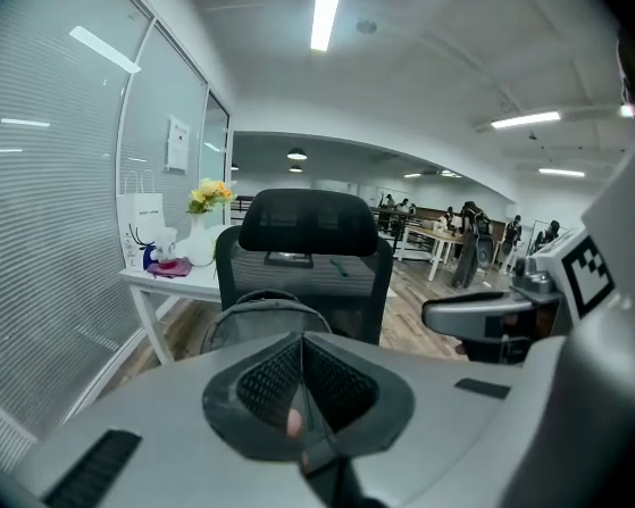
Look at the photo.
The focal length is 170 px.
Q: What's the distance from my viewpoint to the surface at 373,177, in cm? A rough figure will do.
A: 409 cm.
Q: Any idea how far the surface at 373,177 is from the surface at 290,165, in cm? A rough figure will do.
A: 212 cm.
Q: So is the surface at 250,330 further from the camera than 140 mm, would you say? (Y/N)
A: Y.
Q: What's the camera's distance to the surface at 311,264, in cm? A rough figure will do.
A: 49 cm.
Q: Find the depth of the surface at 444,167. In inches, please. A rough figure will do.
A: 119 in.
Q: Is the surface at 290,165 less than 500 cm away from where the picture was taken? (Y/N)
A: Y.
